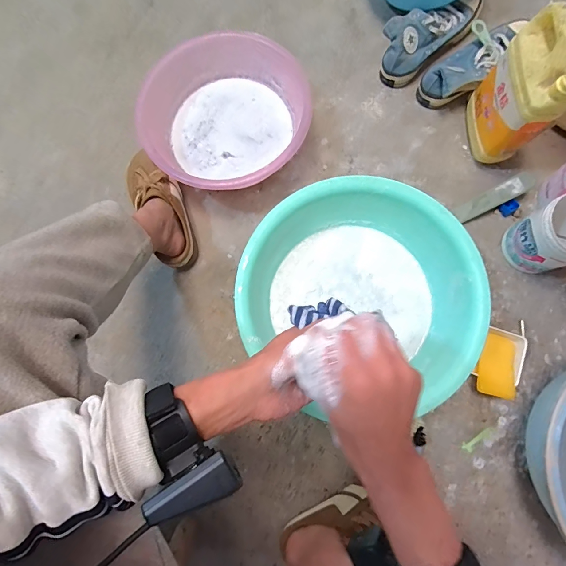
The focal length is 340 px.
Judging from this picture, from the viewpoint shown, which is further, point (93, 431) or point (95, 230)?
point (95, 230)

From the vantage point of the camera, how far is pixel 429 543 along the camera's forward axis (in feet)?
0.741

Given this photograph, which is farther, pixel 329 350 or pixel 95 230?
pixel 95 230

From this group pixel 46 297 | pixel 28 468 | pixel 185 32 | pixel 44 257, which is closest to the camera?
pixel 28 468

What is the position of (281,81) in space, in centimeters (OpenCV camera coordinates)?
(-0.2, -39.2, 66.3)

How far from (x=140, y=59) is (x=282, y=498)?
0.935 metres

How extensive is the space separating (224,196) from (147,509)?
548 millimetres

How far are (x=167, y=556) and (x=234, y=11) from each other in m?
0.982

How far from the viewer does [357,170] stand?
686mm

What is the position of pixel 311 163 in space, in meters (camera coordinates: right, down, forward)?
(0.058, -0.242, 0.689)

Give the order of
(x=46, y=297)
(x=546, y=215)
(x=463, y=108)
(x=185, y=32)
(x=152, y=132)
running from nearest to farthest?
(x=46, y=297)
(x=546, y=215)
(x=152, y=132)
(x=463, y=108)
(x=185, y=32)

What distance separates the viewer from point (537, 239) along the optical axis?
554mm

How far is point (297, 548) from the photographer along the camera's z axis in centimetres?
50.7

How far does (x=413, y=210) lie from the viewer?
0.553 m

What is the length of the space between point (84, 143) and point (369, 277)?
659mm

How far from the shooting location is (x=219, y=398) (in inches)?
10.56

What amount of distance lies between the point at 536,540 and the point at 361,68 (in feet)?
3.058

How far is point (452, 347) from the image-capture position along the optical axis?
519 mm

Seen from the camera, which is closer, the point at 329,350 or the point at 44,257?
the point at 329,350

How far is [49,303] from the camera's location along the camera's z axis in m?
0.290

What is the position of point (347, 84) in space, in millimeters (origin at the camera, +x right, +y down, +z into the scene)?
(137, -421, 726)

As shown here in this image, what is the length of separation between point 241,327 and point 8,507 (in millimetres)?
325

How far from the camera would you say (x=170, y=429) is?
0.832ft
